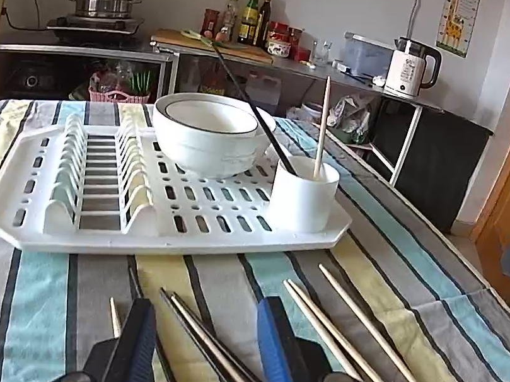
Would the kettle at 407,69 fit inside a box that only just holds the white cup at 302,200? no
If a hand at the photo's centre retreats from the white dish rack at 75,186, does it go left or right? right
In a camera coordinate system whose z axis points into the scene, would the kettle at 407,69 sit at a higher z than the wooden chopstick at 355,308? yes
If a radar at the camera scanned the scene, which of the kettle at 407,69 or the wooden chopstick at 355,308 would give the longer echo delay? the kettle
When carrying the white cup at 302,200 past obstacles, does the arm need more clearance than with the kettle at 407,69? no
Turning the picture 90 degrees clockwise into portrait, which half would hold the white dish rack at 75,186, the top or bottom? top
